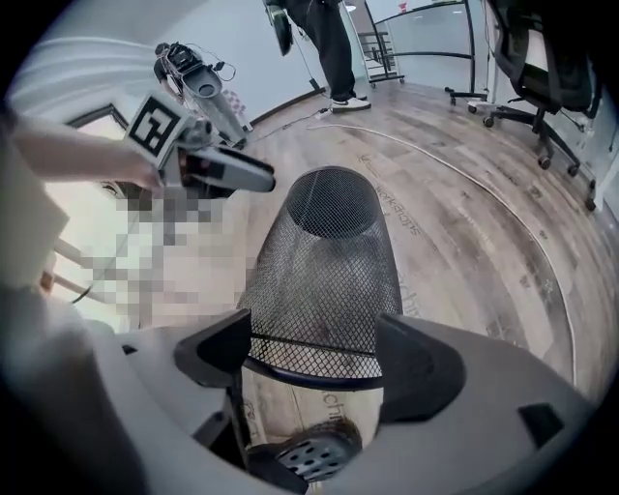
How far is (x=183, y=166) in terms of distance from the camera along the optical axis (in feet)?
0.441

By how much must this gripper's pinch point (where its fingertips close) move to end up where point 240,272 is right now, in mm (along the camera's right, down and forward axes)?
(-220, 44, 332)

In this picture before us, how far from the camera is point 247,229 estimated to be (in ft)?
1.758

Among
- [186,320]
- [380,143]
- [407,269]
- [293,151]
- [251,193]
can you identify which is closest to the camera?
[407,269]

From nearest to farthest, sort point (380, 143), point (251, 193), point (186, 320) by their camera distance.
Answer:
point (186, 320) < point (380, 143) < point (251, 193)

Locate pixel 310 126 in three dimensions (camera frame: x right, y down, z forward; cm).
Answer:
(0.1, -90.2, 95.7)

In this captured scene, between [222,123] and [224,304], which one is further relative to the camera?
[222,123]

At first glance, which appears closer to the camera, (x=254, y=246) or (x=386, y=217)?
(x=386, y=217)

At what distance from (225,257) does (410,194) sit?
0.647 m

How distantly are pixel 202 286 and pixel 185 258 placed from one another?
12.52 inches

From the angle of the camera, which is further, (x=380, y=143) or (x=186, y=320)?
(x=380, y=143)

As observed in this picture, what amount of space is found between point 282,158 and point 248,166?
2.424 feet

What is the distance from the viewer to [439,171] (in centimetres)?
35.2

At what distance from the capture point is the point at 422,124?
52.0 centimetres

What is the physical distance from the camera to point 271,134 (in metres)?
1.236

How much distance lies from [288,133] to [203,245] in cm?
105.8

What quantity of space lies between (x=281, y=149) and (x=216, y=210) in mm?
573

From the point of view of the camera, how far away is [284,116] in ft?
5.352

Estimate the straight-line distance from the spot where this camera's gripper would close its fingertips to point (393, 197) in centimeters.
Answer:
39.7

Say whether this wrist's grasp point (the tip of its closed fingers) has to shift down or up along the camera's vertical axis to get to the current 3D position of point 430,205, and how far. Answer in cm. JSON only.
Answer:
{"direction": "up", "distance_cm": 15.0}

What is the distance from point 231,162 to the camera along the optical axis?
0.490ft

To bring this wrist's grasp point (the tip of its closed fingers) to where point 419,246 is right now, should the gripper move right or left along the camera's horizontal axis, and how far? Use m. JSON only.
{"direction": "right", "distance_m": 0.249}

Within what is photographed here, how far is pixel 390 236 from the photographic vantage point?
0.321m

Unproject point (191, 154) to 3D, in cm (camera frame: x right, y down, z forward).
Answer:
(-14.0, -10.3, 12.7)

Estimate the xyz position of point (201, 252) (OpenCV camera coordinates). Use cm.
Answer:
(-51.6, 5.0, 59.6)

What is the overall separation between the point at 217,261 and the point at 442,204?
0.768 meters

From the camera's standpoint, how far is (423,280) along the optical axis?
247 mm
